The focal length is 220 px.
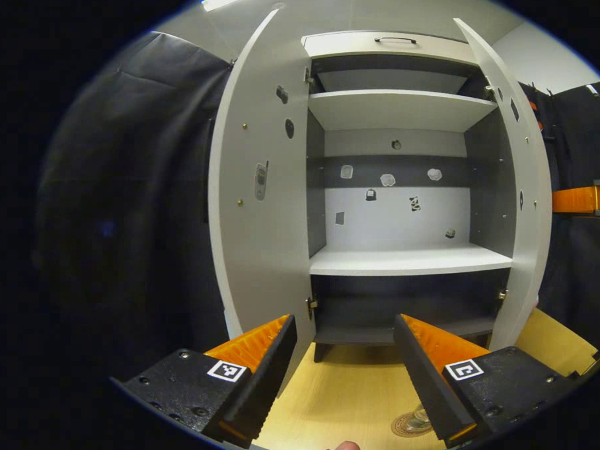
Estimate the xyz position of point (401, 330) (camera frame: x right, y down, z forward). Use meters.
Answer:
(0.064, 0.082, 0.113)

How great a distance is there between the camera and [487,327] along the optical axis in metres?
0.282

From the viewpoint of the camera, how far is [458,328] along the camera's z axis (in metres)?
0.327

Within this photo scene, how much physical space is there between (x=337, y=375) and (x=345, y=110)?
77.5cm

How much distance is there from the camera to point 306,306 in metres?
0.369

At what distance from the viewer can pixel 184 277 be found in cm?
66.6

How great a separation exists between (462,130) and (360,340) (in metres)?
0.770

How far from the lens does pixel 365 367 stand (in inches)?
15.99

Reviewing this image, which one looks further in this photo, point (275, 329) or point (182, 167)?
point (182, 167)

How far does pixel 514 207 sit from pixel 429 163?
1.101ft

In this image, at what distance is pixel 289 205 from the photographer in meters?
0.325

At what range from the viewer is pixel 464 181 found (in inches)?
20.33

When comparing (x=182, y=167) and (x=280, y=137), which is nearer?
(x=280, y=137)

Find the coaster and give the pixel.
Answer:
(408, 426)

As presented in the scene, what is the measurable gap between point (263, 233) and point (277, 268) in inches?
2.42

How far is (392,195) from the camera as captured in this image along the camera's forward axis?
0.592 m

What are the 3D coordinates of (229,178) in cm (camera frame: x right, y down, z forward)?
(-6.6, -4.7, 18.2)

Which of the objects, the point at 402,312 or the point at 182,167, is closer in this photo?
the point at 402,312
